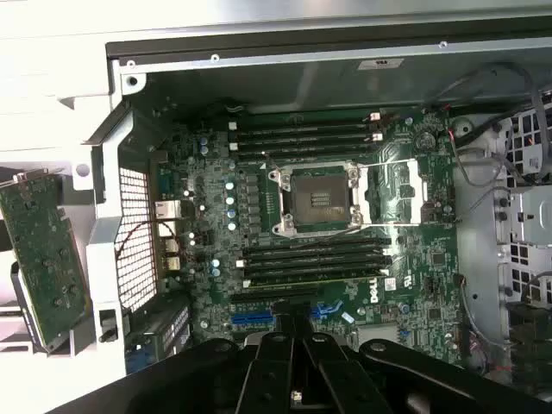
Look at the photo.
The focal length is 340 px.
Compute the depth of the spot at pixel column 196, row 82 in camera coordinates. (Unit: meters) 0.235 meters
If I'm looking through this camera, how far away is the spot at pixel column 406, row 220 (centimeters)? 35.0 centimeters
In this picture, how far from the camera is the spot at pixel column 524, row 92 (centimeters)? 32.1 centimeters
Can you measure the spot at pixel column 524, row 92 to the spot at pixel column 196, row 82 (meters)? 0.307 meters
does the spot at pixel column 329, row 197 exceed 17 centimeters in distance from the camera Yep
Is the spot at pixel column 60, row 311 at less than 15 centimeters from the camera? Nope
